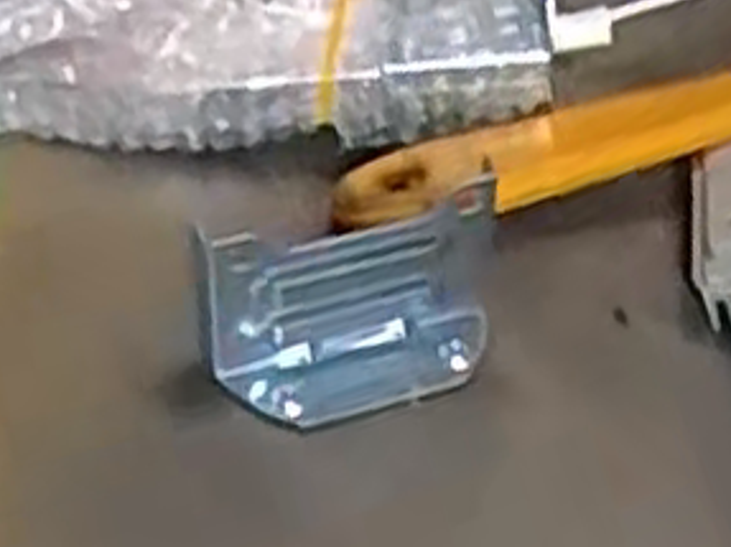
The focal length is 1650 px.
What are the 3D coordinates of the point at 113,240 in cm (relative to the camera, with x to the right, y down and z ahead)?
(-5.3, -0.7, 34.4)

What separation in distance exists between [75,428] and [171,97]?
3.02 inches

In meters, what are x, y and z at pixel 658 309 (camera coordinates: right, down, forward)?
(0.060, 0.007, 0.341)

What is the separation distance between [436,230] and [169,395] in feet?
0.198

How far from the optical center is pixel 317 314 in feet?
1.045

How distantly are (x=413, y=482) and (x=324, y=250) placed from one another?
1.83 inches

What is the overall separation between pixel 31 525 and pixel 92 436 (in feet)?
0.077

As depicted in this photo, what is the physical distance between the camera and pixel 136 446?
311mm

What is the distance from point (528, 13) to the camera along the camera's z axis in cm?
34.9

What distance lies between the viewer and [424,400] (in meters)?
0.324

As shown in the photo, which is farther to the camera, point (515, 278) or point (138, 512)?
point (515, 278)

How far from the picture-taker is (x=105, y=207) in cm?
35.1

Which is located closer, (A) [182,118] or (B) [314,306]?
(B) [314,306]

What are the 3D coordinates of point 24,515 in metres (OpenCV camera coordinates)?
(-0.062, 0.044, 0.298)

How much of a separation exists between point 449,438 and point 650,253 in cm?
6.7

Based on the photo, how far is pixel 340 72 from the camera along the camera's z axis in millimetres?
350

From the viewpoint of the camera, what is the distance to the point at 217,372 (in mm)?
319

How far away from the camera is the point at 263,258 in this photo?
306 millimetres

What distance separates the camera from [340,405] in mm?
324

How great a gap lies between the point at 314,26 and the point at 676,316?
0.100 meters

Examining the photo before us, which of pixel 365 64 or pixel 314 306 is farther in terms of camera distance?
pixel 365 64
